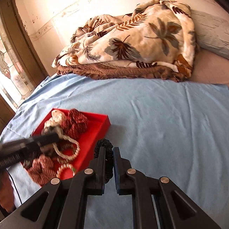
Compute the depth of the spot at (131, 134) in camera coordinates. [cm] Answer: about 25.2 cm
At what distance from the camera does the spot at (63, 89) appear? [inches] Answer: about 19.5 in
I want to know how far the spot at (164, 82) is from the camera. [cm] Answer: about 37.5 cm
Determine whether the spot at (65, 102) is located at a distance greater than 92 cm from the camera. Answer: no
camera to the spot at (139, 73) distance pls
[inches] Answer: about 16.5 in
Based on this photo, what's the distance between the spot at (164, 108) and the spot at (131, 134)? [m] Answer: about 0.122 m
